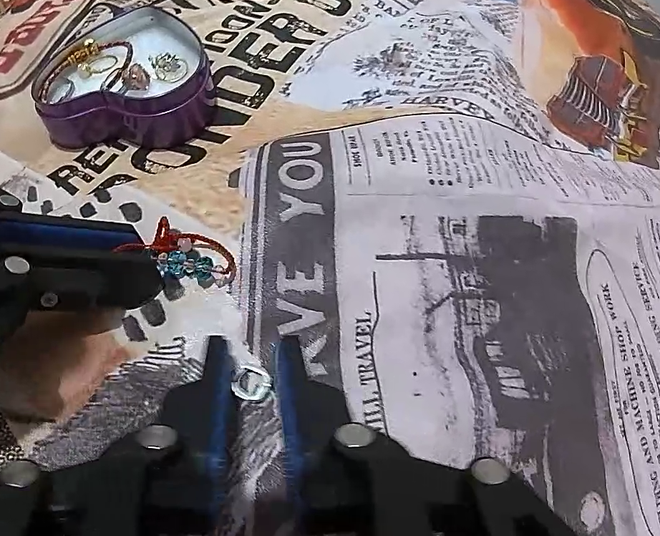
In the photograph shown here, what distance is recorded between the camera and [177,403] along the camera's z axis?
3.51 inches

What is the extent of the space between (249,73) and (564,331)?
21.2 cm

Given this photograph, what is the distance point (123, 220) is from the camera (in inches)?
5.45

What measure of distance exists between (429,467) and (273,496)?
0.139 ft

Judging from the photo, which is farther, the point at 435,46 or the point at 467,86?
the point at 435,46

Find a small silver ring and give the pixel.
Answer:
(248, 385)

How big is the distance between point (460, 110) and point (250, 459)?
0.558ft

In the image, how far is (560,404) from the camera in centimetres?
13.5

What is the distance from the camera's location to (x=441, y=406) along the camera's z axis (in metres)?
0.122

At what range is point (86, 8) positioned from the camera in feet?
0.856

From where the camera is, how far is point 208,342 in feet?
0.365

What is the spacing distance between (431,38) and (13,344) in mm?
298

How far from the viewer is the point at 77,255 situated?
109mm

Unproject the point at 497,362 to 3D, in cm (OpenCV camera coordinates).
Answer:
(5.6, 3.1, 13.7)

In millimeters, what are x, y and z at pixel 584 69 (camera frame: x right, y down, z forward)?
(250, -176, 337)

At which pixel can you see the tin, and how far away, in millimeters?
[132, 119], 197 millimeters

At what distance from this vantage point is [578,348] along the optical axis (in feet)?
0.494

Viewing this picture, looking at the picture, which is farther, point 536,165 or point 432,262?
point 536,165

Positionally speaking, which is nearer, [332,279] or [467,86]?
[332,279]
